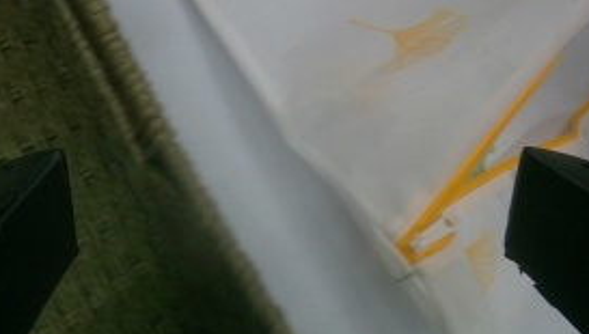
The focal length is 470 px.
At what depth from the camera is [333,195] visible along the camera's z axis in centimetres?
26.6

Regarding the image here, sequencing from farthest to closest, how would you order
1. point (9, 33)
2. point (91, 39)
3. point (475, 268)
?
point (475, 268) > point (9, 33) > point (91, 39)

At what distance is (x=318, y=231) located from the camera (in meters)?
0.258

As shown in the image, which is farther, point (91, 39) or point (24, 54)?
point (24, 54)

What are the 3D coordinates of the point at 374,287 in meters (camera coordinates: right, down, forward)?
(0.043, 0.066, 0.267)

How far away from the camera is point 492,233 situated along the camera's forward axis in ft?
1.023

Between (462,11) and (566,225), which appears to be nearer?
(566,225)

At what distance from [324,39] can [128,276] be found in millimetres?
175

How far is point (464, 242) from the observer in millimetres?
300

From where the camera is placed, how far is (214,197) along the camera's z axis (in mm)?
238

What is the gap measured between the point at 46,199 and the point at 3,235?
0.044ft

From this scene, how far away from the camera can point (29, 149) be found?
0.195m

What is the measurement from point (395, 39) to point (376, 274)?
0.149 meters

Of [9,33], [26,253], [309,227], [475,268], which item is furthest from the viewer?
[475,268]

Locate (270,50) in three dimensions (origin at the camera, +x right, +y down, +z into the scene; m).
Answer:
(-0.014, -0.067, 0.266)

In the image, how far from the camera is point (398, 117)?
295 mm

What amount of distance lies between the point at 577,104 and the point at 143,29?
1.059ft

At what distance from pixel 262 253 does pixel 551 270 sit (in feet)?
0.560

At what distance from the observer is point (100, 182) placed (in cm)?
20.5

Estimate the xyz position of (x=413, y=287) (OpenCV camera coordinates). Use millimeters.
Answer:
(66, 68, 277)

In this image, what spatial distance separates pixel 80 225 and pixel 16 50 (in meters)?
0.086

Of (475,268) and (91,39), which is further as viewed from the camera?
(475,268)

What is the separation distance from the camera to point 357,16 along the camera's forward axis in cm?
29.8
